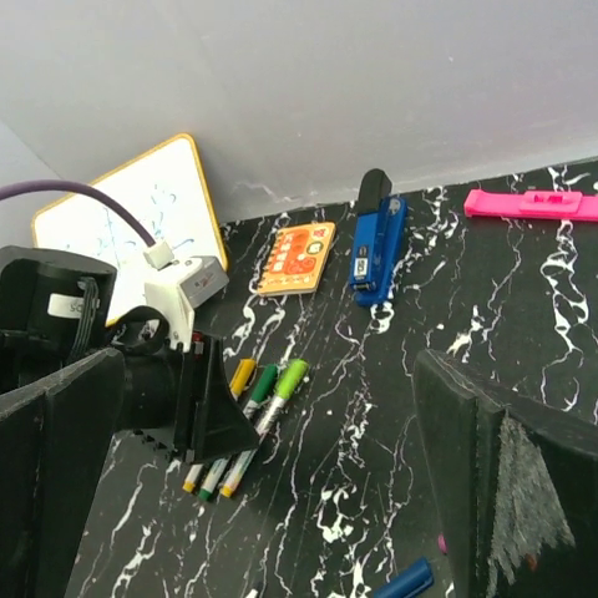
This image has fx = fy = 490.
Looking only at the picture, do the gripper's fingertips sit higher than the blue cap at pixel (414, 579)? yes
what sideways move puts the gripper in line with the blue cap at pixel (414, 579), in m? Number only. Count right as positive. 0.085
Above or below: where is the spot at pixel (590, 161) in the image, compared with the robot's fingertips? above
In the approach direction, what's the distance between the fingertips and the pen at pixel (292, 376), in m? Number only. 0.165
